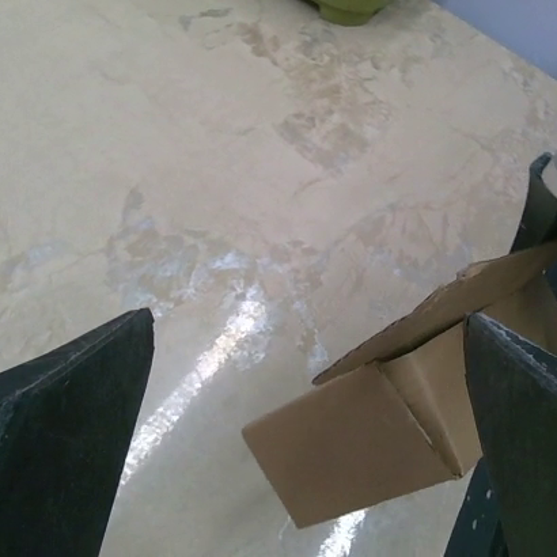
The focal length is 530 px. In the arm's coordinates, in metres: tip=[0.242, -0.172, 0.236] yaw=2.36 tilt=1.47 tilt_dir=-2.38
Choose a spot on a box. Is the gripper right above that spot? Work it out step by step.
Box: at (382, 431)
Going straight down, the gripper lands at: (216, 482)
Error right in the image ≈ 0.046 m
Error up in the image ≈ -0.011 m, ignoring height (the point only appears above the landing spot because of the viewpoint)
Image right, in the arm's axes = (cos(yaw), sin(yaw)) = (cos(2.36), sin(2.36)) = (-0.710, 0.704)
Image up, in the arm's axes = (-sin(yaw), cos(yaw)) = (-0.704, -0.710)
Move = error right · image right + error up · image up = 0.046 · (-0.710, 0.704) + (-0.011) · (-0.704, -0.710) = (-0.025, 0.040) m
Target = tip + move = (0.242, -0.172) + (-0.025, 0.040) = (0.217, -0.132) m
Length of the move = √((-0.025)² + 0.040²) = 0.047 m
Lined up (within 0.02 m)? 0.047 ≥ 0.02, so no
